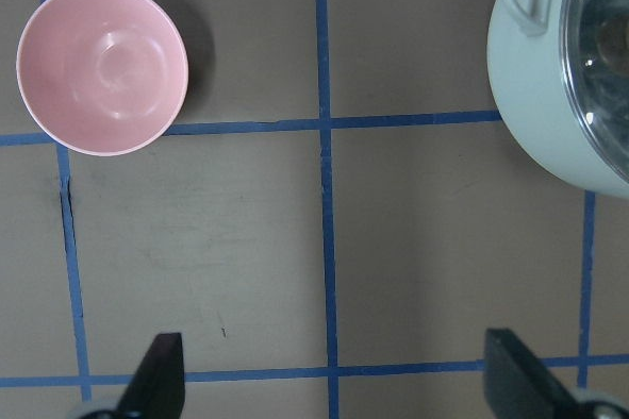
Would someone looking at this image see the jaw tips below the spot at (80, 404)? No
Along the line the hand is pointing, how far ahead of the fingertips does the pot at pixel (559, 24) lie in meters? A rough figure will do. 0.15 meters
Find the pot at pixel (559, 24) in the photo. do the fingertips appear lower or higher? Lower
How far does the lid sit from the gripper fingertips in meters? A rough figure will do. 0.36 meters
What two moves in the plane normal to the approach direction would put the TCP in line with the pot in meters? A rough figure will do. Right by 0.15 meters and up by 0.13 meters
